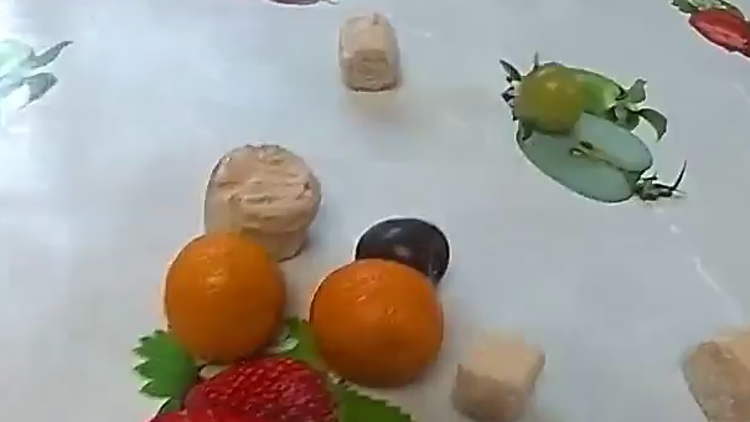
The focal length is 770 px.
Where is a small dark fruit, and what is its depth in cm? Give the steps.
Location: (413, 242)
Endpoints: (367, 232), (449, 257)
Size in the image = sqrt((449 - 367)^2 + (257 - 232)^2) = 86 px
Real size: about 2.7 cm
Distance = focal length * real size / size in the image = 770 * 2.7 / 86 = 24.2 cm
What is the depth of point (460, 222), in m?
0.276
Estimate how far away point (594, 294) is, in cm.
27.0
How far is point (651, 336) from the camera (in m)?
0.263
